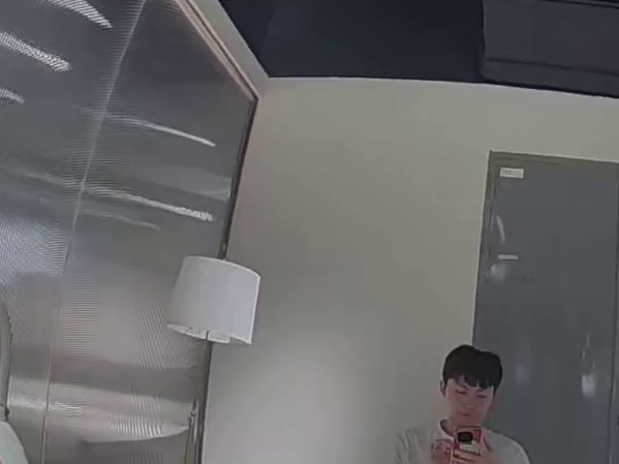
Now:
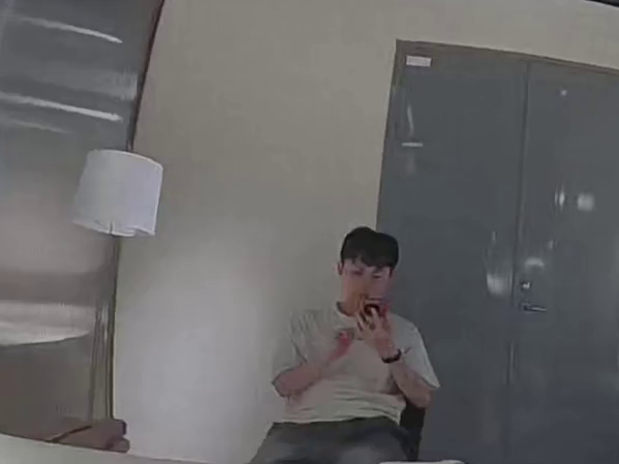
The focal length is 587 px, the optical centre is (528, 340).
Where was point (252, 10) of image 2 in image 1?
[345, 119]
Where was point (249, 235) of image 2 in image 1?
[345, 344]
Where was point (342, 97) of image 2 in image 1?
[437, 208]
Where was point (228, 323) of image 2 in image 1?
[322, 432]
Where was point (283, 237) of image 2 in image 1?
[379, 347]
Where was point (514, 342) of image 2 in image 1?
[612, 456]
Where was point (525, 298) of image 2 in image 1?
out of view
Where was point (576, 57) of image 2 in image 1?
out of view
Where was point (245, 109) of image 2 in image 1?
[340, 217]
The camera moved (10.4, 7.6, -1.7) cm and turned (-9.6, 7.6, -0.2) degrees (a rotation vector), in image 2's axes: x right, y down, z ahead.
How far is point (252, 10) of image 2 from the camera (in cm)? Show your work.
Match in image 1: (345, 119)
Lens distortion: too large to triangulate
Depth by eye ≈ 264.6 cm
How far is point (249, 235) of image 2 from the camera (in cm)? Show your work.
Match in image 1: (345, 344)
Lens distortion: too large to triangulate
Depth by eye ≈ 269.8 cm
